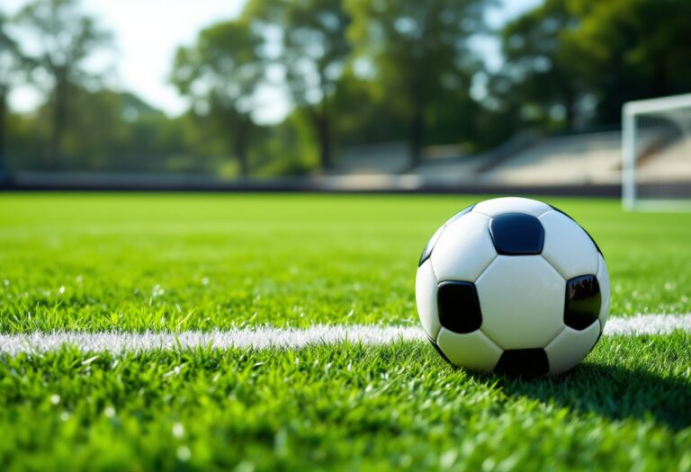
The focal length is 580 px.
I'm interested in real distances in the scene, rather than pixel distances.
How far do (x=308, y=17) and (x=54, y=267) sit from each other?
4803 cm

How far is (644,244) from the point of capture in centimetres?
769

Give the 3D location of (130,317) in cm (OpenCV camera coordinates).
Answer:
(-103, 39, 277)

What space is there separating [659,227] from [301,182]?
3568 centimetres

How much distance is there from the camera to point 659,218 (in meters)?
14.1

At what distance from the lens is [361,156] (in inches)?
2088

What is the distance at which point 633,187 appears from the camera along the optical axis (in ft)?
79.8

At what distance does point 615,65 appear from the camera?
3931 cm

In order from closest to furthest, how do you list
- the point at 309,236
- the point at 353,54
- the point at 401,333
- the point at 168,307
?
the point at 401,333
the point at 168,307
the point at 309,236
the point at 353,54

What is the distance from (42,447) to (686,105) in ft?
58.0

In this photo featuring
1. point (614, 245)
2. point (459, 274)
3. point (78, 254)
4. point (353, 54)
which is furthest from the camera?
point (353, 54)

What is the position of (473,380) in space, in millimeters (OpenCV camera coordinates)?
(453, 511, 2051)

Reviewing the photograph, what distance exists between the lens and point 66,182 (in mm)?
34750

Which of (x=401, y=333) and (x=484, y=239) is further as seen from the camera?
(x=401, y=333)

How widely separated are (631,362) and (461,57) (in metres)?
44.0

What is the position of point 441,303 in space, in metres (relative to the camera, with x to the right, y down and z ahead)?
(0.35, 0.25, 2.13)

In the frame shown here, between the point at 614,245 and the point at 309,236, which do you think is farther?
the point at 309,236

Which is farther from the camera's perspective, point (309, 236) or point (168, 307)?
point (309, 236)

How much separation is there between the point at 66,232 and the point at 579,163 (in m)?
30.1

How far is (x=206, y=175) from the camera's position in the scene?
184 ft

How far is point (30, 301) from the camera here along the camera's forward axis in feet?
10.8

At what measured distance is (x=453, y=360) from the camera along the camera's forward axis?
2158mm

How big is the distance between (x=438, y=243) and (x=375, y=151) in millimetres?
51184
